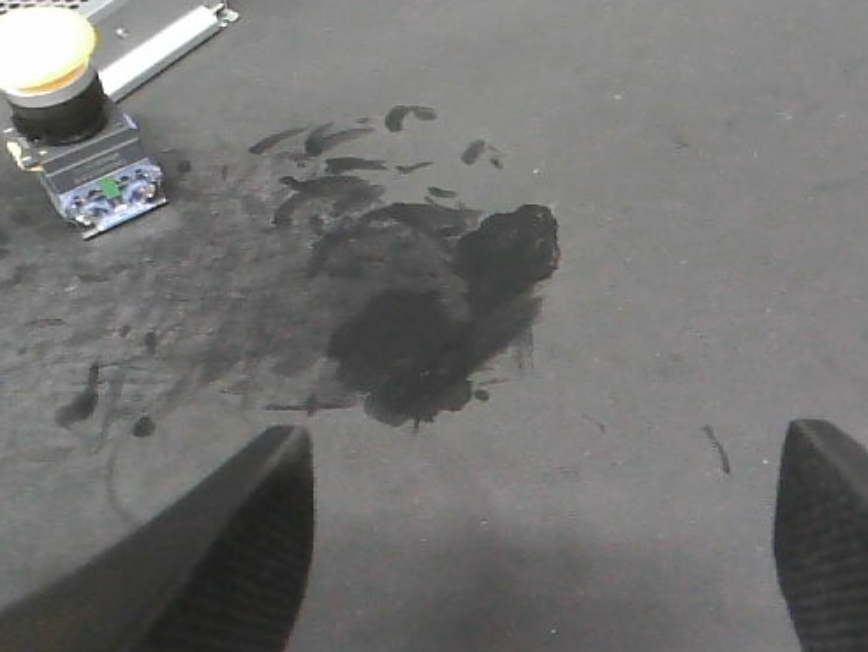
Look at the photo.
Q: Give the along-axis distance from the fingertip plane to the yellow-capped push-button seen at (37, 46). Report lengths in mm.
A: 188
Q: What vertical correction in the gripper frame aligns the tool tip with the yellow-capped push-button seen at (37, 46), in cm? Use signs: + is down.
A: -3.7
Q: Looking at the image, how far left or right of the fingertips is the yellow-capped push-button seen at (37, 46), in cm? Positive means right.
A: -16.2
